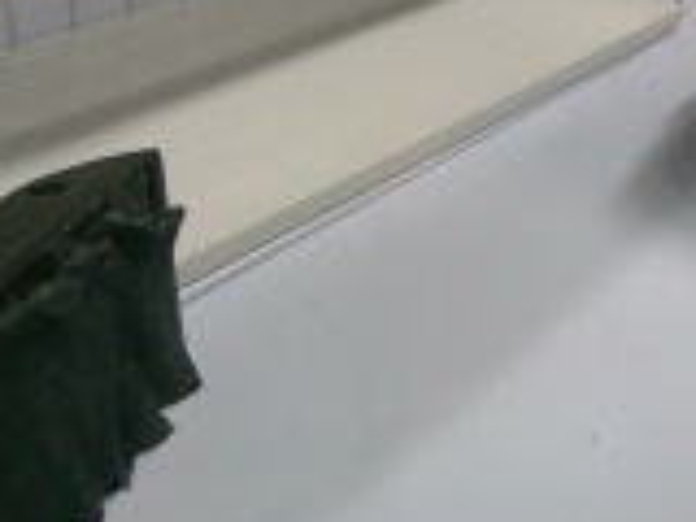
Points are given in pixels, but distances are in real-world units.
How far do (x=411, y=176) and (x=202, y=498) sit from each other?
0.482 ft

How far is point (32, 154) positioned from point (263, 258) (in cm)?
8.7

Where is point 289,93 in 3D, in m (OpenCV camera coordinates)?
(-0.021, -0.064, 0.366)

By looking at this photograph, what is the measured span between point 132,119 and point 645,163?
189 mm

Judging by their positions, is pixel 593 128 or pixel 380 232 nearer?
pixel 380 232

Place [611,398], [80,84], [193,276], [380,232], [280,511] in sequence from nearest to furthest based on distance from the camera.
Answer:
1. [280,511]
2. [611,398]
3. [193,276]
4. [380,232]
5. [80,84]

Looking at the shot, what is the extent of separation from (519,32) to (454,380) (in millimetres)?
205

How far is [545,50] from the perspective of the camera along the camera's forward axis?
15.74 inches

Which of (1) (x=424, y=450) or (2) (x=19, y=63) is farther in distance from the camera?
(2) (x=19, y=63)

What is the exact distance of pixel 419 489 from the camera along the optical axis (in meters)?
0.237

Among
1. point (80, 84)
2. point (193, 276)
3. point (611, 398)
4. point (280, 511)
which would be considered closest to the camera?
point (280, 511)

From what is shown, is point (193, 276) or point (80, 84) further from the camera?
point (80, 84)

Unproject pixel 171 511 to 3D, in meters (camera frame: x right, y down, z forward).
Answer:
(-0.038, 0.057, 0.236)

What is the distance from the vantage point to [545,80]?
381mm

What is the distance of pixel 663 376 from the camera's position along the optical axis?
0.263 m

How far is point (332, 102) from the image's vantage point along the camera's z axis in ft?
1.190

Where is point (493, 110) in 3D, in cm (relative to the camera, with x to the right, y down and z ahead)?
(5.7, -5.9, 36.6)

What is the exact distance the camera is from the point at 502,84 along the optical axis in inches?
14.77

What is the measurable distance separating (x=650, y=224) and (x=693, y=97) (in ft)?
0.343

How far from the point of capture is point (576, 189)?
1.109 ft

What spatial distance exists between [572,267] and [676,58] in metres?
0.177

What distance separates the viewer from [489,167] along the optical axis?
1.152ft

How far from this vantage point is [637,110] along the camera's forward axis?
38.5 centimetres
